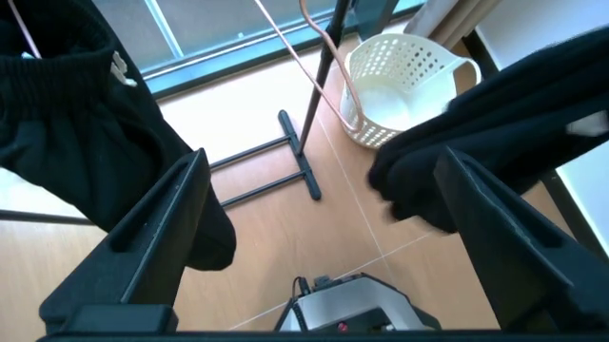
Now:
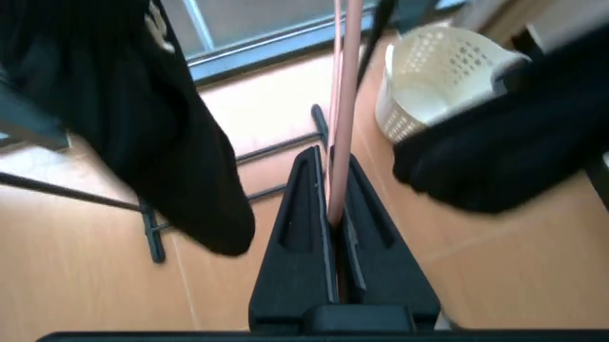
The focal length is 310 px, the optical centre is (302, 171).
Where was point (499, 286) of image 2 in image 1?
[461, 270]
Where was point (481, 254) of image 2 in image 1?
[443, 242]
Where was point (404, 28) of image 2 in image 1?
[364, 31]
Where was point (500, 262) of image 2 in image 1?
[461, 248]
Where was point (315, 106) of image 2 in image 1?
[282, 112]
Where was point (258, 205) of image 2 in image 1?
[232, 211]
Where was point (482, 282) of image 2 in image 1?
[446, 268]
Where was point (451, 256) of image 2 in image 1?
[417, 246]
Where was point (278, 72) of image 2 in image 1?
[243, 79]
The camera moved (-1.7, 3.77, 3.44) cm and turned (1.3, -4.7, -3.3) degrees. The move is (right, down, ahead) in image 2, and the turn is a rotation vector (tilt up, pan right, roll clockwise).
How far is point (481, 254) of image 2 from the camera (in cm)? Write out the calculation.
Match in image 1: (443, 242)
Lens distortion: small
Without the rotation = (443, 242) rotated by (-1.3, 4.7, 3.3) degrees = (471, 262)
Shift in x = 471 - 481 = -10 px
Pixels from centre = 471 - 302 = 169 px
Depth = (focal length × move right - pixels from centre × move ahead) / shift = (310 × (-1.7) - 169 × 3.44) / (-10) = (-527 - 581.36) / (-10) = -1108.36 / (-10) = 110.8 cm
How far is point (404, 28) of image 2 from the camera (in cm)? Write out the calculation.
Match in image 1: (364, 31)
Lens distortion: small
Without the rotation = (364, 31) rotated by (-1.3, 4.7, 3.3) degrees = (398, 41)
Shift in y = 41 - 28 = 13 px
Pixels from centre = 41 - 171 = -130 px
Depth = (focal length × move down - pixels from centre × move ahead) / shift = (310 × 3.77 - (-130) × 3.44) / 13 = (1168.7 - (-447.2)) / 13 = 1615.9 / 13 = 124.3 cm
